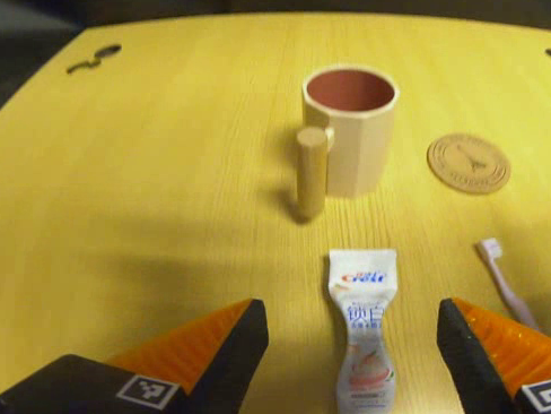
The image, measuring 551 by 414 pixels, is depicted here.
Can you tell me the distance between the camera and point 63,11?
1.808 feet

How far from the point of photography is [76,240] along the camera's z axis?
30.6cm

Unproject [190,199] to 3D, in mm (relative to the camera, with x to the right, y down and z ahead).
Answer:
(-79, -6, 329)

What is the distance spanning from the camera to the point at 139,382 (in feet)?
0.27

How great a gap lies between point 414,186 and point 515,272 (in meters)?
0.13

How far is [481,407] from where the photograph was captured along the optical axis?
0.255ft

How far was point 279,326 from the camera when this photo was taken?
24.8 cm

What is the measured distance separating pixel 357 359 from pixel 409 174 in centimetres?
20.4

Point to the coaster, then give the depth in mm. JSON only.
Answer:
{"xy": [470, 163], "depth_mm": 324}

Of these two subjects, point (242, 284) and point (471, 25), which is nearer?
point (242, 284)

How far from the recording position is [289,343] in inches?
9.45

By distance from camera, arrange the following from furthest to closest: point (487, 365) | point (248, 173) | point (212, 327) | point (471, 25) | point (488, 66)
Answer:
point (471, 25) → point (488, 66) → point (248, 173) → point (212, 327) → point (487, 365)

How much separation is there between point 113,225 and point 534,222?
1.273 feet

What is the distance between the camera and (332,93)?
30.3cm

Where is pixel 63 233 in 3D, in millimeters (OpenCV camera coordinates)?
(-208, 38, 311)

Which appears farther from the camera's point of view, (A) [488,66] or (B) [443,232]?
(A) [488,66]

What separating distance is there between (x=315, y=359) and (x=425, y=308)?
0.09 meters

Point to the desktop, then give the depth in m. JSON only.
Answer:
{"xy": [111, 183], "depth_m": 0.347}

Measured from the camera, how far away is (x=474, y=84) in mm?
419
